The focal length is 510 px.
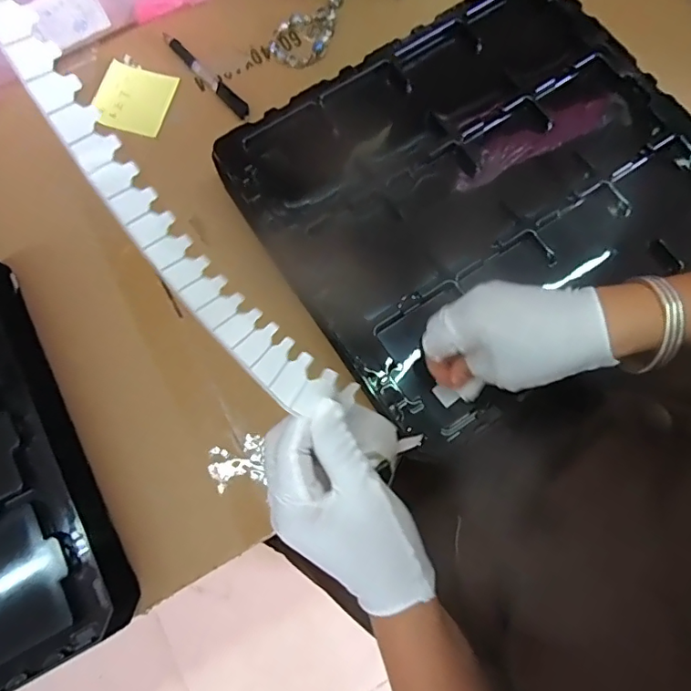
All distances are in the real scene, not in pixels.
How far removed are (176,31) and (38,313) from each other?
332mm

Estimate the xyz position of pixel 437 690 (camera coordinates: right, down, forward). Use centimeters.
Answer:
(5.3, 20.1, 30.0)

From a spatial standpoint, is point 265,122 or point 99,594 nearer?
point 99,594

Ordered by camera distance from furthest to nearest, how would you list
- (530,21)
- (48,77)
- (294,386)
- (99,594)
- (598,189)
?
1. (530,21)
2. (598,189)
3. (99,594)
4. (48,77)
5. (294,386)

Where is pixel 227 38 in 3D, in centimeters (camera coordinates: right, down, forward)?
(-12.8, -33.3, 55.8)

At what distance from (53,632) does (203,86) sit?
0.511m

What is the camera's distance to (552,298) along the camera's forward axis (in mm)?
341

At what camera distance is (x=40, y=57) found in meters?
0.314

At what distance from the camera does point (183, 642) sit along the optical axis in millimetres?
1065

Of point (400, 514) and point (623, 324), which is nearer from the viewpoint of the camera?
point (400, 514)

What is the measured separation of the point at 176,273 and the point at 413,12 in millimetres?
444

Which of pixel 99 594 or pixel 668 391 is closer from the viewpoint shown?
pixel 668 391

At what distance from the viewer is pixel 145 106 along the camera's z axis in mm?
537

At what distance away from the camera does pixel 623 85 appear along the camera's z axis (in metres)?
0.471

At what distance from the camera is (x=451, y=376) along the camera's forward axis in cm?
39.1

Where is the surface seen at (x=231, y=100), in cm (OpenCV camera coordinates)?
(-11.9, -25.4, 53.4)

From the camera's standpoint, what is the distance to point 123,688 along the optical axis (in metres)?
1.109

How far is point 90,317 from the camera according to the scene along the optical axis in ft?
1.577

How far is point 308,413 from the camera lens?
27.4 cm

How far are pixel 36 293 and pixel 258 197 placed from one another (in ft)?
0.751

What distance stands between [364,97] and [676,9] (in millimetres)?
388

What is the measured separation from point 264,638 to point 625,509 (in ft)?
3.399

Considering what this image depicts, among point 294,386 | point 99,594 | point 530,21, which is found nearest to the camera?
point 294,386
